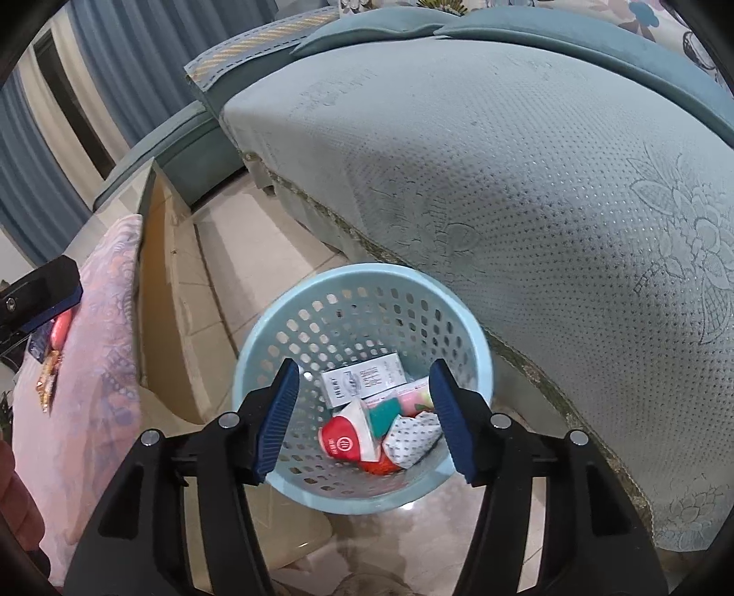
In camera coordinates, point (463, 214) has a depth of 215 mm.
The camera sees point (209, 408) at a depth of 305 mm.
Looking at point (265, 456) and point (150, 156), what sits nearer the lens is point (265, 456).
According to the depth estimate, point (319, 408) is 420 mm from the camera.
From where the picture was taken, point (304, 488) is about 212 mm away.
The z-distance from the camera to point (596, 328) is 153 mm.
